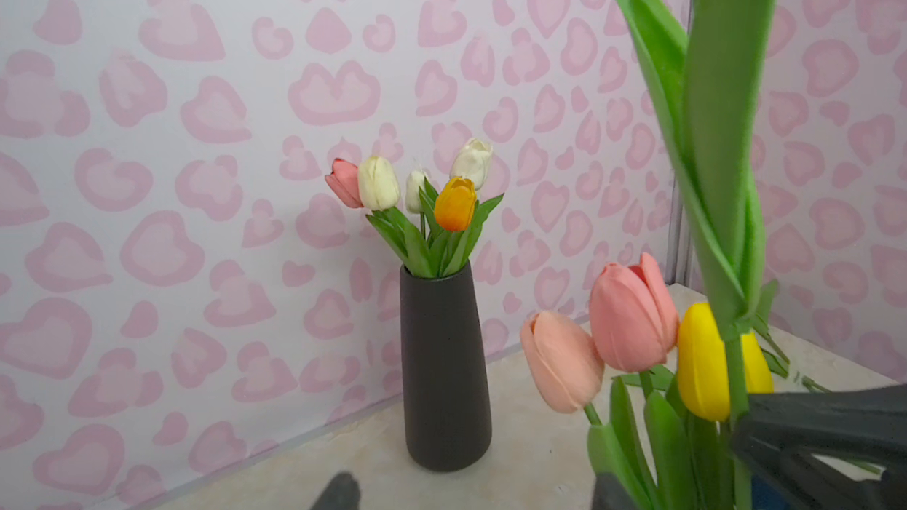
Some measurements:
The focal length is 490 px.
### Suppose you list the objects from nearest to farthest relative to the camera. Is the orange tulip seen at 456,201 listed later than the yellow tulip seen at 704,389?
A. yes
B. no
A

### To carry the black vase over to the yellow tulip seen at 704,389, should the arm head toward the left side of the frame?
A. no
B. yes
A

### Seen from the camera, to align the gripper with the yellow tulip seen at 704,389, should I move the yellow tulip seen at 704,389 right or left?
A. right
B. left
B

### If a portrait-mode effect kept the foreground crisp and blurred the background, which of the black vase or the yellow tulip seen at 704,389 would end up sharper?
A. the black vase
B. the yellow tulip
B

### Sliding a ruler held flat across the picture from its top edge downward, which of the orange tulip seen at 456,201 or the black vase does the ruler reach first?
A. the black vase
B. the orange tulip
B

